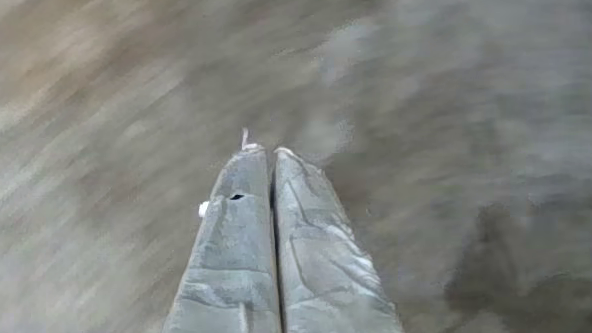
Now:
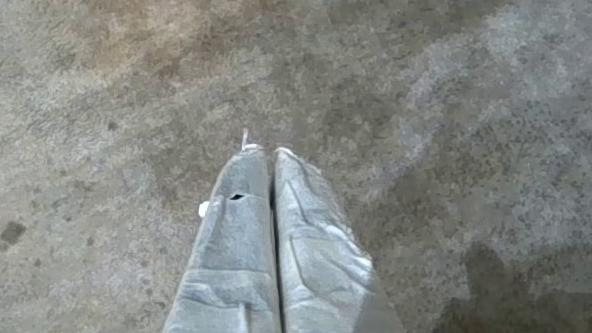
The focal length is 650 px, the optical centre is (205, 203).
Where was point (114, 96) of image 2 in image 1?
[30, 127]
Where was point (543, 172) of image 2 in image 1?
[464, 142]
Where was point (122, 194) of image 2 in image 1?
[52, 222]
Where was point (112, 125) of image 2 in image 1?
[32, 156]
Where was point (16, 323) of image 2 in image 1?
out of view
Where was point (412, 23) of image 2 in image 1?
[315, 12]
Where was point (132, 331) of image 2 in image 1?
out of view
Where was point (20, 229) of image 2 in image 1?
out of view
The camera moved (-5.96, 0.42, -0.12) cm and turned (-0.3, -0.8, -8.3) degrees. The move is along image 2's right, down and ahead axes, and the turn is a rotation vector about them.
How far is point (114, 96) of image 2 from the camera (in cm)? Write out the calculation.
Match in image 1: (30, 127)
Lens distortion: small
With the camera's turn undone = (30, 127) rotated by (0.3, 0.8, 8.3) degrees = (53, 100)
Shift in x = 53 - 114 = -61 px
Pixels from centre = 53 - 205 = -152 px
Depth = (focal length * move right - pixels from centre * move ahead) / shift = (650 * (-5.96) - (-152) * (-0.12)) / (-61) = (-3874 - 18.24) / (-61) = -3892.24 / (-61) = 63.8 cm
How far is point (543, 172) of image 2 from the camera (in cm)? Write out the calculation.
Match in image 1: (464, 142)
Lens distortion: small
With the camera's turn undone = (464, 142) rotated by (0.3, 0.8, 8.3) degrees = (481, 177)
Shift in x = 481 - 543 = -62 px
Pixels from centre = 481 - 205 = 276 px
Depth = (focal length * move right - pixels from centre * move ahead) / shift = (650 * (-5.96) - 276 * (-0.12)) / (-62) = (-3874 - (-33.12)) / (-62) = -3840.88 / (-62) = 61.9 cm
